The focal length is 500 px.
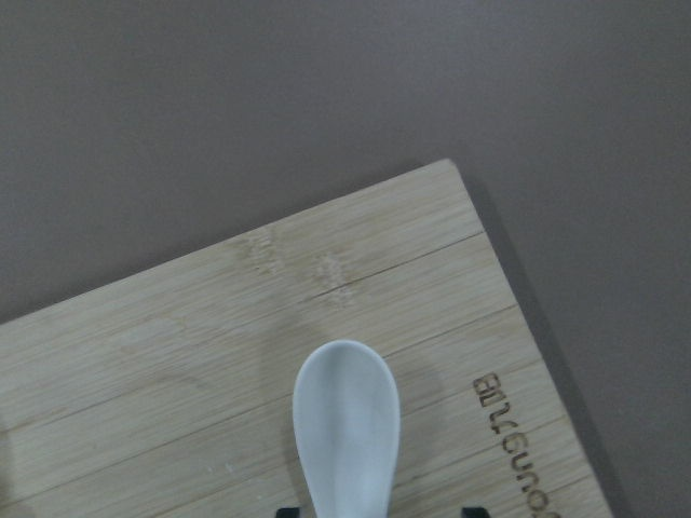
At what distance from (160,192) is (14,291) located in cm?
7.0

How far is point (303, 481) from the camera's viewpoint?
184 mm

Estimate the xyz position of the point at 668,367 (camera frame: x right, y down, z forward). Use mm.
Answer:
(129, 42, 200)

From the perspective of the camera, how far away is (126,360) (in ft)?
0.62

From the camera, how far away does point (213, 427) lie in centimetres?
18.6

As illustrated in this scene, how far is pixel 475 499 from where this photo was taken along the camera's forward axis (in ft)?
0.61

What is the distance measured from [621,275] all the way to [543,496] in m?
0.09

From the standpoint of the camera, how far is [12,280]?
0.20 metres

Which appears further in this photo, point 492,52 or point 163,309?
point 492,52

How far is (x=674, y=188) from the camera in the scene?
0.21m

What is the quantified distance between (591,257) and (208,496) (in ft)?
0.58

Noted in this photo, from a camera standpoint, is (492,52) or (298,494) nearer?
(298,494)

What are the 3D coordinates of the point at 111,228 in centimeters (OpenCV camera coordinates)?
(-9.6, -1.4, 20.6)

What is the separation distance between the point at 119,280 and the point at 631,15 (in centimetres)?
24.7

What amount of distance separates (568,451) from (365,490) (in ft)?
0.26

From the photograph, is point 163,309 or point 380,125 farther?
point 380,125

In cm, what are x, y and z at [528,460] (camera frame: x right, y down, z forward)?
(6.8, 7.4, 18.7)

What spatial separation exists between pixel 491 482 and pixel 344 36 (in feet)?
0.63

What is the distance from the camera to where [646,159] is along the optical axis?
21.3 centimetres

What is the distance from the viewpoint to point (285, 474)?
0.18m

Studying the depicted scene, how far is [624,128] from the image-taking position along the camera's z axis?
21.5 cm
